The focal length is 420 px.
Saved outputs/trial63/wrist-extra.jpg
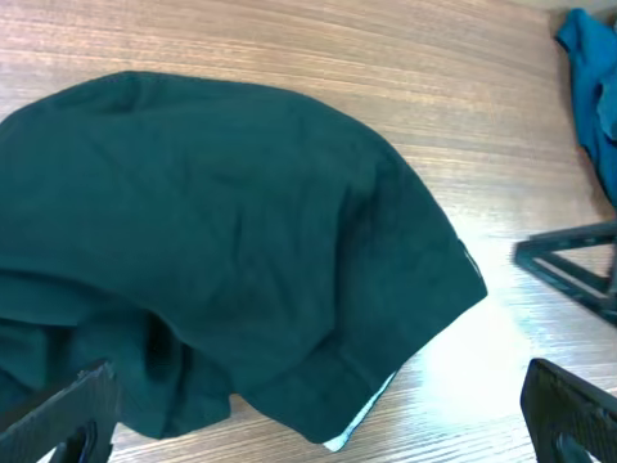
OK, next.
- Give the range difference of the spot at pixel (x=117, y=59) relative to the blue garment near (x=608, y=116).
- About -16.8 centimetres.
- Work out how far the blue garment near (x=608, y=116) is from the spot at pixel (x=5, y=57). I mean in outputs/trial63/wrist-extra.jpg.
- About 63.9 centimetres.
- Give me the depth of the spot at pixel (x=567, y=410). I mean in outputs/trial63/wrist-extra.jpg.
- About 7.7 centimetres.
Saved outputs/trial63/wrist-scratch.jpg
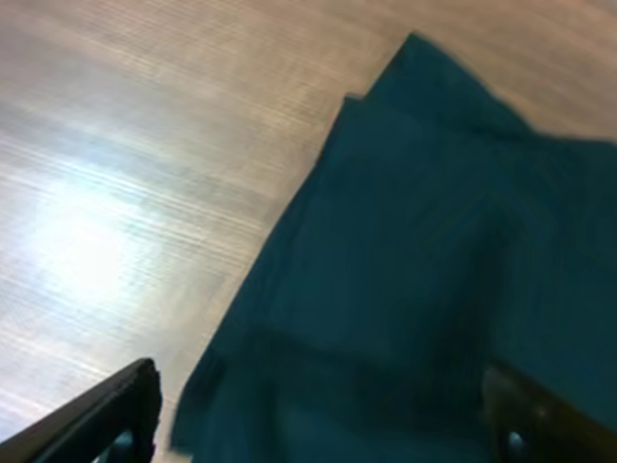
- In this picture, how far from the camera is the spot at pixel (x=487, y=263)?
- About 24.2 centimetres.
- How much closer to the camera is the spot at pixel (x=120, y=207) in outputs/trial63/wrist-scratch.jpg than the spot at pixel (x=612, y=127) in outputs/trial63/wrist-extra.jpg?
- 28.8 centimetres.
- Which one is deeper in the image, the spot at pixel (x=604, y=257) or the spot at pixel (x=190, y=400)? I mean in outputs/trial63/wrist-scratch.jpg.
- The spot at pixel (x=604, y=257).
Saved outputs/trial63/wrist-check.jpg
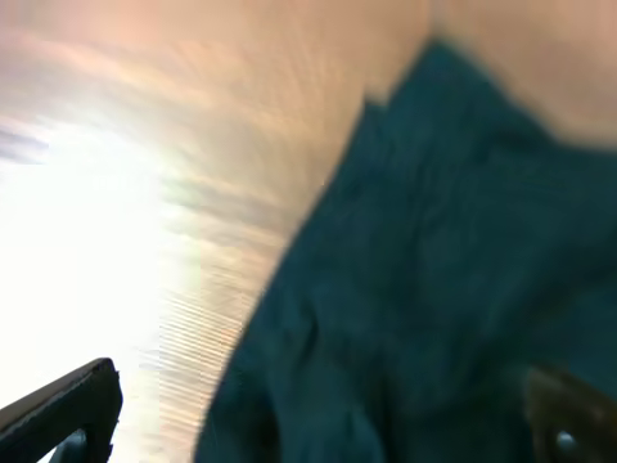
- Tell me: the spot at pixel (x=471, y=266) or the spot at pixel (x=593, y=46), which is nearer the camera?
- The spot at pixel (x=471, y=266).
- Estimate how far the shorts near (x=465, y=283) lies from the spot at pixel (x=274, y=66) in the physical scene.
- About 16.6 centimetres.
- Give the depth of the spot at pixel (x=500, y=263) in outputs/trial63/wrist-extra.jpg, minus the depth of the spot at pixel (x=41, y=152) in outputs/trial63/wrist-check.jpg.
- 21.2 centimetres.
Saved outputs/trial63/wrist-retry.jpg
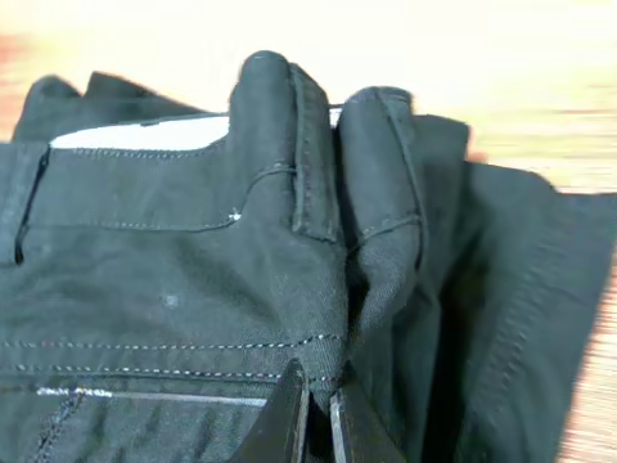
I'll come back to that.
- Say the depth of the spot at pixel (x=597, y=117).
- About 17.9 centimetres.
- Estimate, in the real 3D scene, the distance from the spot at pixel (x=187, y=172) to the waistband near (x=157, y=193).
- About 1.8 centimetres.
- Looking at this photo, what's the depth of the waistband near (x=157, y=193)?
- About 21.2 centimetres.
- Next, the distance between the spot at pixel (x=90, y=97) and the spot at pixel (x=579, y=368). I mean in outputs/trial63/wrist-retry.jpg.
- About 29.0 centimetres.
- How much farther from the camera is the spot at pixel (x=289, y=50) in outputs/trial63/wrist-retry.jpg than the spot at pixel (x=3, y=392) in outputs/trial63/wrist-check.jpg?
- 6.5 centimetres.
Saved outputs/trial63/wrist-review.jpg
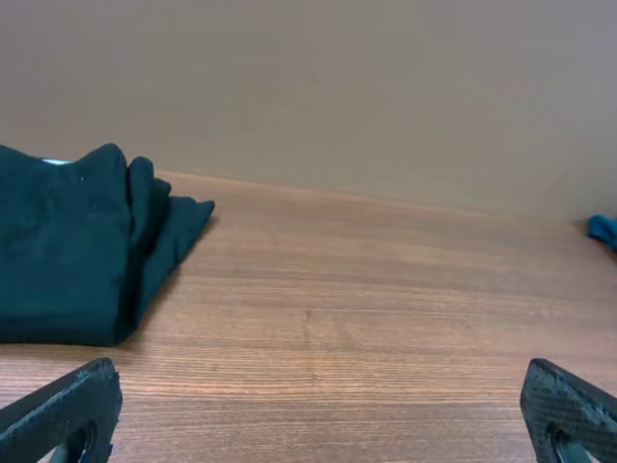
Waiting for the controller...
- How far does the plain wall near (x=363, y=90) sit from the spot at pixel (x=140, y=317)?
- About 40.7 centimetres.
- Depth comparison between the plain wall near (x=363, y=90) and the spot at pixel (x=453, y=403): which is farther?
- The plain wall near (x=363, y=90).
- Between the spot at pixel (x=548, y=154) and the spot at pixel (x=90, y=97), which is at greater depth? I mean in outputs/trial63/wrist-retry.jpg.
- The spot at pixel (x=90, y=97).
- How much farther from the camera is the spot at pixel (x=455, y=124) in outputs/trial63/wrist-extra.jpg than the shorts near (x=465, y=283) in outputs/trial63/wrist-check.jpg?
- 22.8 centimetres.
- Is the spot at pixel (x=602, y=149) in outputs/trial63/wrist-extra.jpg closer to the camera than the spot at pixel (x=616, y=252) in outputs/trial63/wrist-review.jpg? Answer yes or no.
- Yes.
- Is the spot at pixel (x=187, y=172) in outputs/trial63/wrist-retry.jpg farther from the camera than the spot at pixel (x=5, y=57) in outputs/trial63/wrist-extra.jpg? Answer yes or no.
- No.
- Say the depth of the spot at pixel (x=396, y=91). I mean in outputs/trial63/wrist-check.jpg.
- About 24.9 centimetres.
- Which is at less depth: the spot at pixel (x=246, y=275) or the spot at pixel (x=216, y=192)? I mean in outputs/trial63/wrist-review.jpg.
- The spot at pixel (x=246, y=275).
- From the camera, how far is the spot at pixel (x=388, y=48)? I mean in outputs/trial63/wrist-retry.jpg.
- About 23.4 centimetres.
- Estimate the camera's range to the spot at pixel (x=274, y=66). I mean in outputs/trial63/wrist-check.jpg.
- About 24.2 centimetres.
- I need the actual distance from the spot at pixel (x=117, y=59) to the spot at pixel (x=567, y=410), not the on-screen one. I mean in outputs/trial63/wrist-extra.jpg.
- About 38.0 centimetres.
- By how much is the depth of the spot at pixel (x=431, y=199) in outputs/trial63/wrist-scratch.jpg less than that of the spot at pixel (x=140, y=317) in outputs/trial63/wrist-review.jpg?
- 8.9 centimetres.
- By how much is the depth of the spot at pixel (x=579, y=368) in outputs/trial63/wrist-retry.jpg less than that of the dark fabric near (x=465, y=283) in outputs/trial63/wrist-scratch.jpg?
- 10.1 centimetres.
